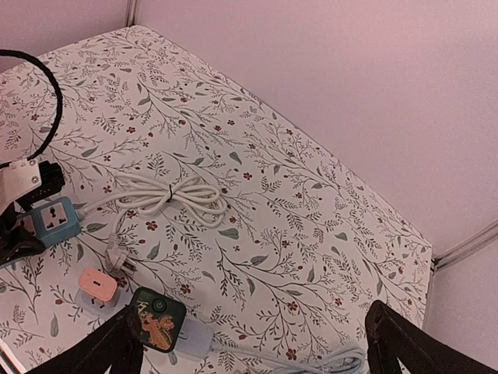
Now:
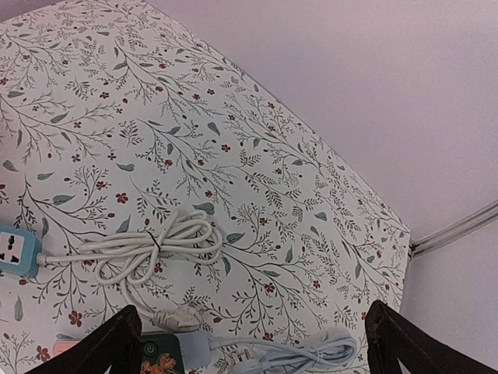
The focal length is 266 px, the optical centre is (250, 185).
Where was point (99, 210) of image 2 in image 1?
[131, 237]
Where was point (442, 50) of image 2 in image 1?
[447, 64]
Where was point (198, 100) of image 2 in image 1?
[219, 131]
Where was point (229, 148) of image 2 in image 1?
[250, 176]
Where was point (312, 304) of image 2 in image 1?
[334, 321]
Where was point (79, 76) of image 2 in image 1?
[106, 112]
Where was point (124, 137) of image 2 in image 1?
[152, 169]
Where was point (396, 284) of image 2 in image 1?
[419, 298]
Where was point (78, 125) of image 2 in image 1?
[108, 158]
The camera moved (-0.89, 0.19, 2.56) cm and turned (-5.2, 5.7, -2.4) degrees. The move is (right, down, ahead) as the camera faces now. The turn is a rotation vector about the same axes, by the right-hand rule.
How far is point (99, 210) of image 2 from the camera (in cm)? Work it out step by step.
Same point in image 1: (131, 237)
Lens distortion: too large to triangulate
Depth ≈ 30.7 cm
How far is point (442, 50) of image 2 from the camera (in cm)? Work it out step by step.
Same point in image 1: (447, 64)
Lens distortion: too large to triangulate
Depth ≈ 35.4 cm
